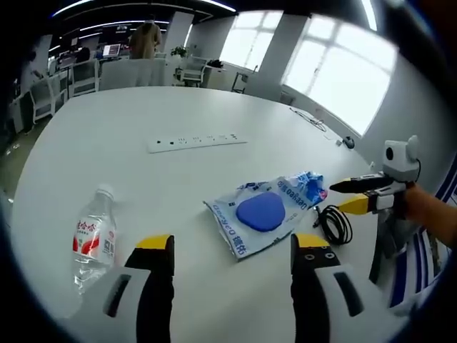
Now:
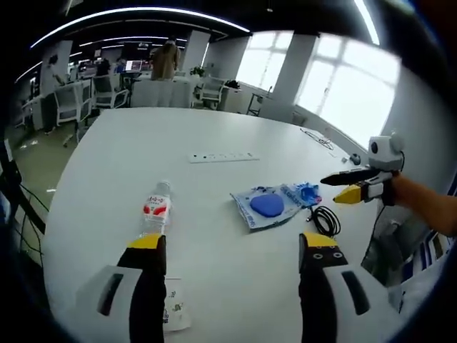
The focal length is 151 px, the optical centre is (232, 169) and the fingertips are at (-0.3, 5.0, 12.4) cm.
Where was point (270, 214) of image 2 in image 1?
[267, 227]
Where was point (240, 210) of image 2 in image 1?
[221, 229]
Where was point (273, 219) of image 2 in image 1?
[271, 233]
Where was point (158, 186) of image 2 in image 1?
[96, 196]
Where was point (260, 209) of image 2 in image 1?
[252, 221]
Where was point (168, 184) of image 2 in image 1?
[109, 193]
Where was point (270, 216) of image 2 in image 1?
[267, 230]
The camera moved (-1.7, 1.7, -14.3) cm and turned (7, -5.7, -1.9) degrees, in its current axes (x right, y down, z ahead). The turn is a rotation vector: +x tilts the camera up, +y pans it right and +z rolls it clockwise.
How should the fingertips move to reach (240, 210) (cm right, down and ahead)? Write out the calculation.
Same point in image 1: (221, 229)
Lens distortion: small
Without the rotation = (221, 229) rotated by (-7, 5.7, 1.9) degrees = (233, 251)
Shift in y = 251 - 210 = 41 px
Pixels from centre = 251 - 169 = 82 px
Depth = (focal length * move down - pixels from centre * move ahead) / shift = (151 * 1.7 - 82 * (-14.3)) / 41 = (256.7 - (-1172.6)) / 41 = 1429.3 / 41 = 34.9 cm
Right of the camera = (x - centre x) * depth / focal length = (240 - 232) * 34.9 / 151 = 1.8 cm
Down from the camera = (y - centre y) * depth / focal length = (210 - 169) * 34.9 / 151 = 9.5 cm
From the fingertips = (right, down, depth) - fingertips = (1.8, 9.5, 34.9) - (-0.3, 5.0, 12.4) = (2.1, 4.5, 22.5) cm
Between the fingers? no
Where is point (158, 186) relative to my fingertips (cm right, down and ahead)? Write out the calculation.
Same point in image 1: (96, 196)
Lens distortion: too large to triangulate
Depth: about 29.2 cm
Right of the camera: about -15.9 cm
Down from the camera: about 3.5 cm
From the fingertips = (right, down, depth) - fingertips = (-15.9, 3.5, 29.2) - (-0.3, 5.0, 12.4) = (-15.6, -1.5, 16.8) cm
Between the fingers? no
